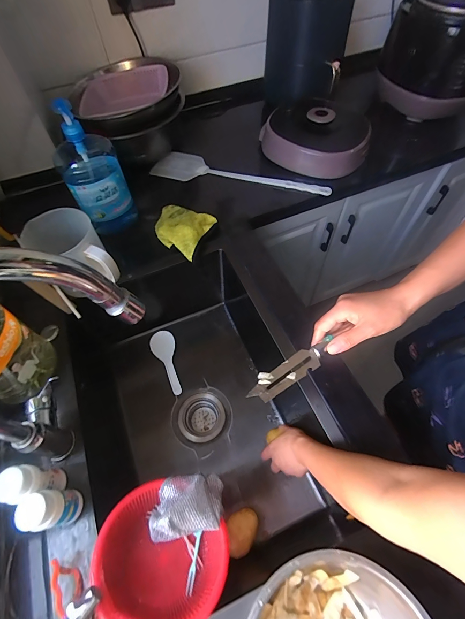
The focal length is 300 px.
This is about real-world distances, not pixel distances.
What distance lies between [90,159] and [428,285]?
64.1cm

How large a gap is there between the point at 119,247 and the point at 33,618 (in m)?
0.573

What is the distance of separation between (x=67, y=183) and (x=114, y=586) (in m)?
0.690

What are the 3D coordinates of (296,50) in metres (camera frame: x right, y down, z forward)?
(0.175, -0.711, 0.819)

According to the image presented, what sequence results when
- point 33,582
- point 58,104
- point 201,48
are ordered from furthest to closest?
point 201,48 → point 58,104 → point 33,582

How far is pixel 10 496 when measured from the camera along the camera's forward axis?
0.367 metres

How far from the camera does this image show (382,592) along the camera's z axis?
35.2cm

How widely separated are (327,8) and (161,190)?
0.647 metres

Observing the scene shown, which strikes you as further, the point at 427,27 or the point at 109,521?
the point at 427,27

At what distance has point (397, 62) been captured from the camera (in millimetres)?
862

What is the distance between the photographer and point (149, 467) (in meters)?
1.166

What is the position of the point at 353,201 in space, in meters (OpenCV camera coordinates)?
(0.346, -0.309, 0.864)

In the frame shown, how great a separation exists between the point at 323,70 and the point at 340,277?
2.217 ft

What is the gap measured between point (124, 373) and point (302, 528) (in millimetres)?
812

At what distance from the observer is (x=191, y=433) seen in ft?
2.215

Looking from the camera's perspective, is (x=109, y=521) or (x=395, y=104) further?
(x=395, y=104)

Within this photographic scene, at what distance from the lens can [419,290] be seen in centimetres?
37.7

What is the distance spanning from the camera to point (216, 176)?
835 mm

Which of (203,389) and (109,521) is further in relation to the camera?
(203,389)

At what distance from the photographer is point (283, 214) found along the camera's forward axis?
0.760 meters

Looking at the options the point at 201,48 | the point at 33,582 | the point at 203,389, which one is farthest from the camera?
the point at 201,48

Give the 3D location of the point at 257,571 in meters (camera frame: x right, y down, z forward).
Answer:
(0.042, 0.437, 0.509)

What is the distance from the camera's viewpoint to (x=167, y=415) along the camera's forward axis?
123.1 cm
